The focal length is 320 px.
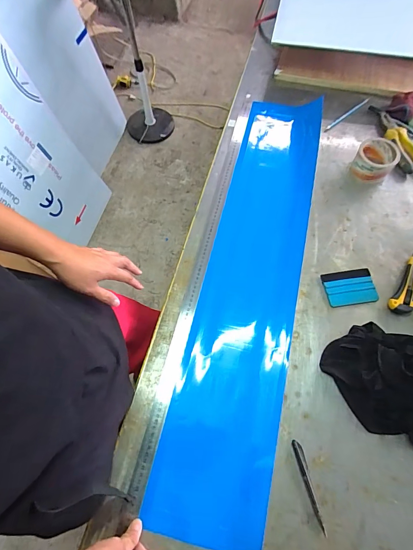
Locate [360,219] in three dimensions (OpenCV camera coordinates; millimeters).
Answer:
(337, -120, 716)

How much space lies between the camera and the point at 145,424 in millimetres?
535

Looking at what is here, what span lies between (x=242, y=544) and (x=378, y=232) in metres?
0.635

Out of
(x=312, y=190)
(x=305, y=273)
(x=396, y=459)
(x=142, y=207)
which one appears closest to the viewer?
(x=396, y=459)

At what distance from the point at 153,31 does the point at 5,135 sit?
1606 millimetres

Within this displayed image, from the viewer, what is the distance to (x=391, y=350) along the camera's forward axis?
0.539 metres

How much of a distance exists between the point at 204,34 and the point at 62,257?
248.6 cm

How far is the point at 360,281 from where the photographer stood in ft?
2.102

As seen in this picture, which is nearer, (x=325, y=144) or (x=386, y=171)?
(x=386, y=171)

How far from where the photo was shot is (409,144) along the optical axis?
76.9cm

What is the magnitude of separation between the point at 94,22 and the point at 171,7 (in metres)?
0.603

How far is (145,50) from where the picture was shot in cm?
223.9

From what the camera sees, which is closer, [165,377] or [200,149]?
[165,377]

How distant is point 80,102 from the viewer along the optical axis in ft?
5.276

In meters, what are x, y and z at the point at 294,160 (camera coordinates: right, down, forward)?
(0.219, -0.283, 0.820)

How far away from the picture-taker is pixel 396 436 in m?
0.518

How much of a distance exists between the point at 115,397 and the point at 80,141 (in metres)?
1.532

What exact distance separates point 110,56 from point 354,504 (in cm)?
253.9

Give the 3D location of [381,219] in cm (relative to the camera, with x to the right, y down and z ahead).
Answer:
(38.3, -12.0, 71.5)

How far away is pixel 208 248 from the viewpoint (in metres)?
0.697

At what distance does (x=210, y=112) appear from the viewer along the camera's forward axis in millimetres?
1974

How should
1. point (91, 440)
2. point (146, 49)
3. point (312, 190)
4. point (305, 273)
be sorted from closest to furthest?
point (91, 440)
point (305, 273)
point (312, 190)
point (146, 49)

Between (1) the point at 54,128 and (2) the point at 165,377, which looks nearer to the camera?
(2) the point at 165,377
